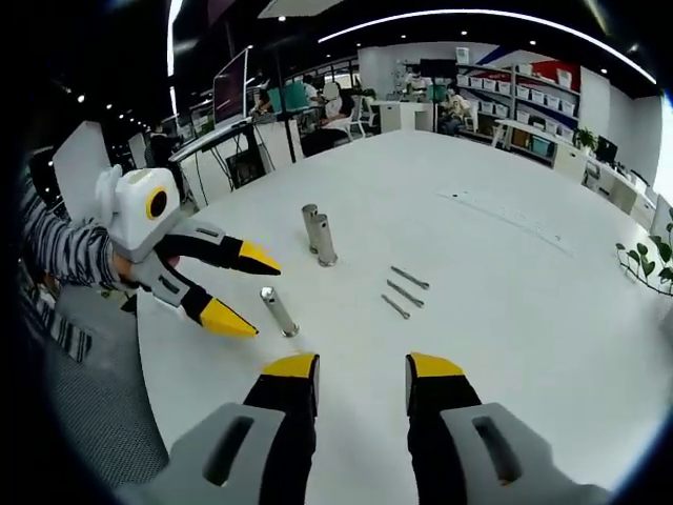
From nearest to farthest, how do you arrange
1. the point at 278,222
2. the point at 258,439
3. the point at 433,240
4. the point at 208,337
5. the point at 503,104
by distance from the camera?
the point at 258,439
the point at 208,337
the point at 433,240
the point at 278,222
the point at 503,104

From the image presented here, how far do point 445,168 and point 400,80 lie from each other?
535.4 cm

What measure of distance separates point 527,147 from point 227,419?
4967 millimetres

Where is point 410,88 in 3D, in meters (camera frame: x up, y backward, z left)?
(3.334, -3.362, -1.194)

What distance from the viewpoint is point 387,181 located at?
45.4 centimetres

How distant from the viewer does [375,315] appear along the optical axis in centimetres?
21.7

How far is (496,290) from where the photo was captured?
217 mm

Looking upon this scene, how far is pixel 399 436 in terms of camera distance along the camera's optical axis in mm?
128

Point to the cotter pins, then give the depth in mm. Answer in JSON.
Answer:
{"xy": [402, 291], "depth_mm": 232}

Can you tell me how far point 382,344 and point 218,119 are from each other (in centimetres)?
92.3

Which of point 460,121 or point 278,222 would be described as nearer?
point 278,222

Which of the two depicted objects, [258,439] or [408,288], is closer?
[258,439]

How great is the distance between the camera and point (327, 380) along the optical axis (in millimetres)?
171

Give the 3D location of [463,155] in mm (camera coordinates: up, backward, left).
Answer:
(328, -595, -362)

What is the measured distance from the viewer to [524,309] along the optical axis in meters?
0.191

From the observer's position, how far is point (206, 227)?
19.3cm

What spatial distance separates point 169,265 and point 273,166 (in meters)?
2.151

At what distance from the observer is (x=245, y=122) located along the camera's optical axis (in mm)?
490
